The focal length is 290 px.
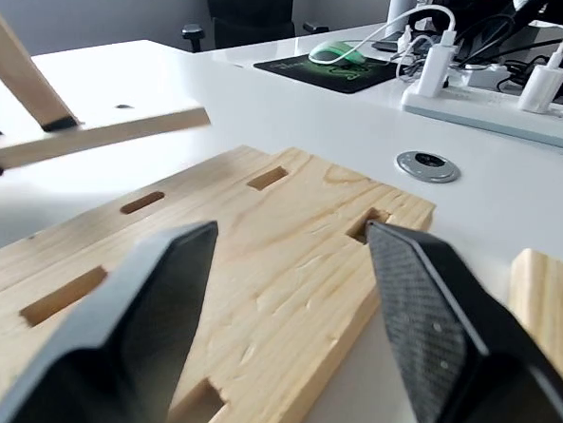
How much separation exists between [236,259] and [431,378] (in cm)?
10.8

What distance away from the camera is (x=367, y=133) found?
1.145 ft

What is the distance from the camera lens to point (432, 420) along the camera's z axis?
6.1 cm

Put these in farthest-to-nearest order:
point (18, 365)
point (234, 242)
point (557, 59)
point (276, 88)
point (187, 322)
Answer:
point (276, 88)
point (557, 59)
point (234, 242)
point (18, 365)
point (187, 322)

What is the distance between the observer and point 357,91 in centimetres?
49.9

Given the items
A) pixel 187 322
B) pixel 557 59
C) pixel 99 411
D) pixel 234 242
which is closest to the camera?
pixel 99 411

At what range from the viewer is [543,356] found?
47 millimetres

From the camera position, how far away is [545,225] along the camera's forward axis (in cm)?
21.8

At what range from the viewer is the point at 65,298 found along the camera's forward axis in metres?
0.14

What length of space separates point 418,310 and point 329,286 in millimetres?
75

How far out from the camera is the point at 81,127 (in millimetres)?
217

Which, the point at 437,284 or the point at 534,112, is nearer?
the point at 437,284

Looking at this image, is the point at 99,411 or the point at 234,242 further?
the point at 234,242

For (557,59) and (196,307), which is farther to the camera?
(557,59)

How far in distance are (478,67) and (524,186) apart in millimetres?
398

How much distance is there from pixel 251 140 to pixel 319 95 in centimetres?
19.7

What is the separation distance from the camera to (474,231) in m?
0.21

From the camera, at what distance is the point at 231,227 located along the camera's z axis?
0.569 ft

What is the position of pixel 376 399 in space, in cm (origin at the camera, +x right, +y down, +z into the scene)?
(4.1, 8.2, 12.3)

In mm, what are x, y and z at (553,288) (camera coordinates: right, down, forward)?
(142, 40, 147)

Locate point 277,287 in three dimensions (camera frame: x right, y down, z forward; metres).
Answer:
(-0.002, 0.037, 0.140)

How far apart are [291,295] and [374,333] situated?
1.99 inches

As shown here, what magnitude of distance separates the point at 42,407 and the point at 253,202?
156 millimetres
